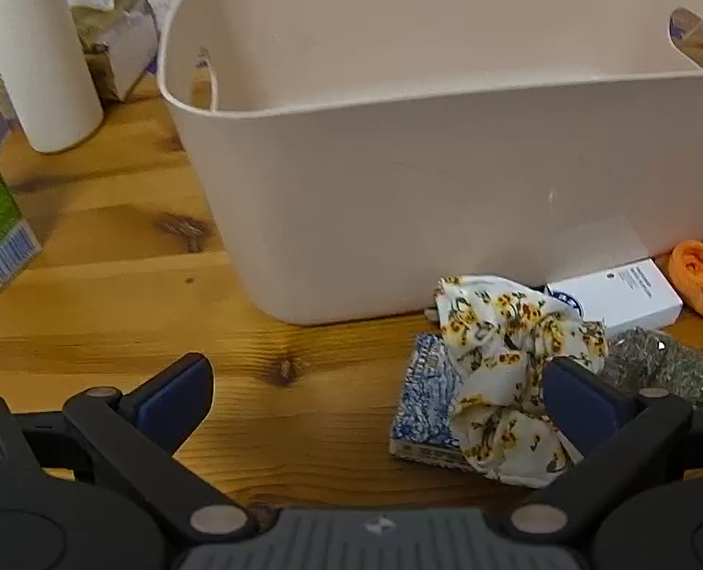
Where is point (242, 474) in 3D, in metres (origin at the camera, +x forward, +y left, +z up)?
(0.199, 0.042, -0.074)

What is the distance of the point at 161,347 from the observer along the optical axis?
9.46 inches

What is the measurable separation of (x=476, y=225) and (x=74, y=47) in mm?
312

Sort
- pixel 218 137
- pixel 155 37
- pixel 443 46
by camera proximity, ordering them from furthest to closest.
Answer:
pixel 155 37, pixel 443 46, pixel 218 137

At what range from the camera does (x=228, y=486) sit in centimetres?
19.6

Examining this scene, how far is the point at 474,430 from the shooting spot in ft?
0.545

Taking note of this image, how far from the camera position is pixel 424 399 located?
190 millimetres

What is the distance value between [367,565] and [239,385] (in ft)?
0.583

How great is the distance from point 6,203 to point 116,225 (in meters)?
0.069

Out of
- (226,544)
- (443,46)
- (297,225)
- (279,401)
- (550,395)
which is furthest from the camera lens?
(443,46)

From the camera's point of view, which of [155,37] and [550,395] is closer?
[550,395]

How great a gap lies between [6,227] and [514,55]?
34.5 centimetres

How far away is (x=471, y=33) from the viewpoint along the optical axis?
0.330 metres

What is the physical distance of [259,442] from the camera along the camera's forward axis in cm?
20.8

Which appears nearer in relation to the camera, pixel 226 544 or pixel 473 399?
pixel 226 544

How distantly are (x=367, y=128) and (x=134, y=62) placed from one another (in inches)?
13.76

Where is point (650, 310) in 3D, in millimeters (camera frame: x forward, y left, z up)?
(214, -131, -14)

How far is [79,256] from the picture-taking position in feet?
0.929

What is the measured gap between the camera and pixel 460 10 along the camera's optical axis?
31.8 cm

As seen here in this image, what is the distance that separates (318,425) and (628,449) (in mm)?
150

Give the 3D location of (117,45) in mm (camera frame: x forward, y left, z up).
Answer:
(377, 191, 186)

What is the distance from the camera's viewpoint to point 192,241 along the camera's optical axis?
0.284m
